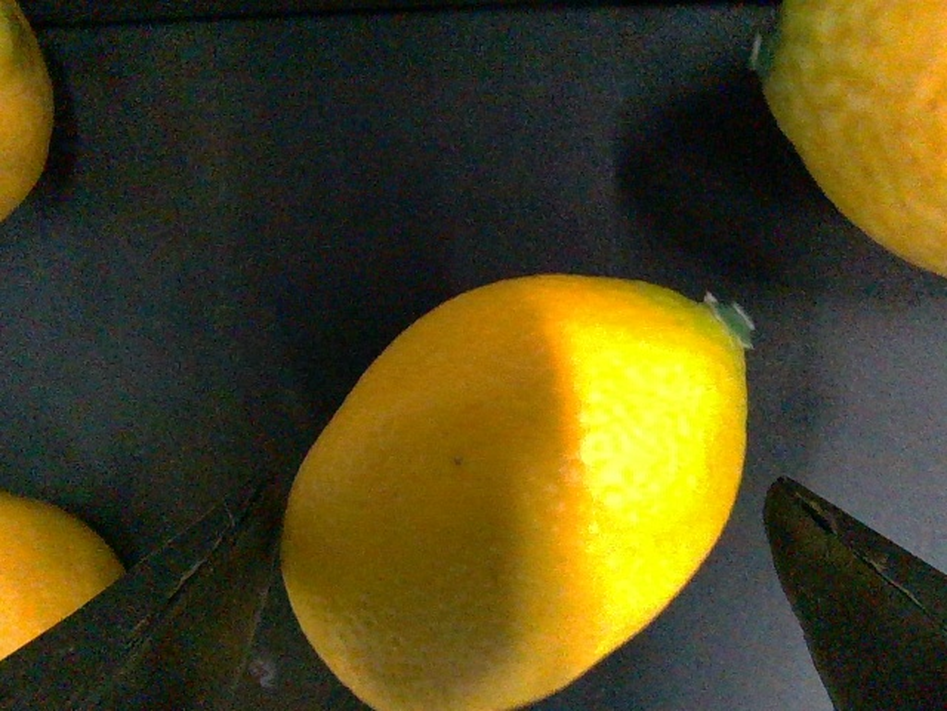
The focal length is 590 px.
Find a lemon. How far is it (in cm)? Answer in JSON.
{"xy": [518, 488], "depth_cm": 7.1}
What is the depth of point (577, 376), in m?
0.07
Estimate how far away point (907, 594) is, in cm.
7.1
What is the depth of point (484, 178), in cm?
13.0
